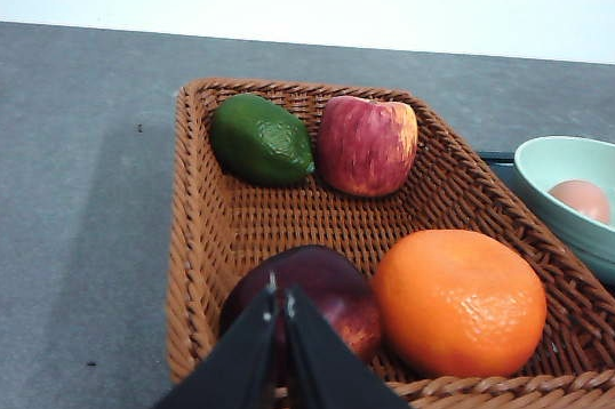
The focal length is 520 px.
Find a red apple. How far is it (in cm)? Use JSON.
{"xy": [366, 137], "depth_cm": 34.0}
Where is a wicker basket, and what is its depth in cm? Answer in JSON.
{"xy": [229, 223], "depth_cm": 33.1}
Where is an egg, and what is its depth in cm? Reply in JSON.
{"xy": [584, 195], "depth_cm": 35.7}
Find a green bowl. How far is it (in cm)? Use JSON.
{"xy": [549, 160], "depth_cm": 39.3}
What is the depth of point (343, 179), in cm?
35.5
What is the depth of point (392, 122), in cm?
34.3
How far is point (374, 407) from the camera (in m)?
0.077
